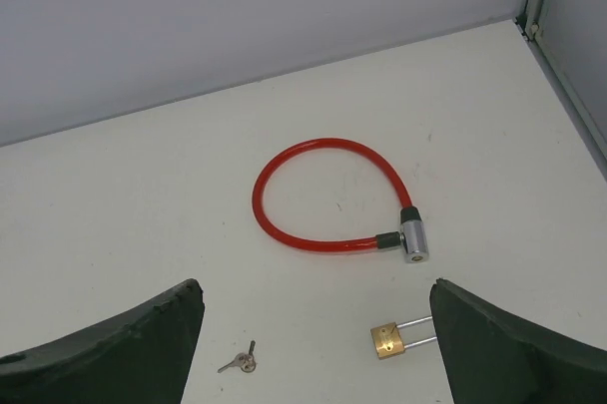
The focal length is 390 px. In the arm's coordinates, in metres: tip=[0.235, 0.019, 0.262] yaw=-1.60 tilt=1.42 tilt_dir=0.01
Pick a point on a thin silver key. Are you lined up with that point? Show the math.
Thin silver key: at (241, 358)
Where the gripper would land, going straight down: (380, 396)
Gap right in the image: about -0.142 m
Gap up in the image: about 0.041 m
Image right, in the arm's axes = (cos(yaw), sin(yaw)) = (cos(-1.60), sin(-1.60)) = (-0.029, -1.000)
Image up, in the arm's axes = (-sin(yaw), cos(yaw)) = (1.000, -0.029)
Move = gap right * image right + gap up * image up = -0.142 * (-0.029, -1.000) + 0.041 * (1.000, -0.029) = (0.045, 0.141) m
Target = tip + move = (0.235, 0.019) + (0.045, 0.141) = (0.280, 0.160) m
Length of the move = sqrt(0.045^2 + 0.141^2) = 0.148 m
Lined up (within 0.02 m)? 0.148 >= 0.02, so no
